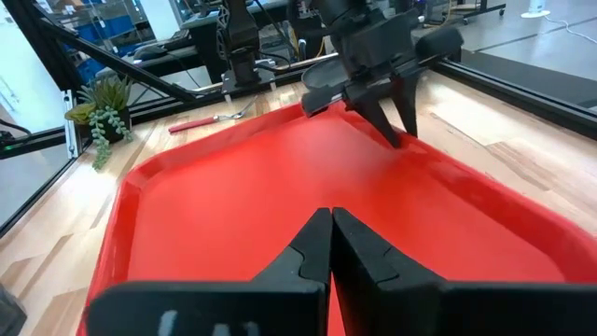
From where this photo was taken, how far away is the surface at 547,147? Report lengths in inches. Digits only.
13.1
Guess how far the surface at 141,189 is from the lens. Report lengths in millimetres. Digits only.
425
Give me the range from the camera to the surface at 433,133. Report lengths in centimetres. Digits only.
40.4
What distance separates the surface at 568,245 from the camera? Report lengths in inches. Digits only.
8.0
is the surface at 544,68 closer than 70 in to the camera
no
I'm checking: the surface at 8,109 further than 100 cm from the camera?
yes
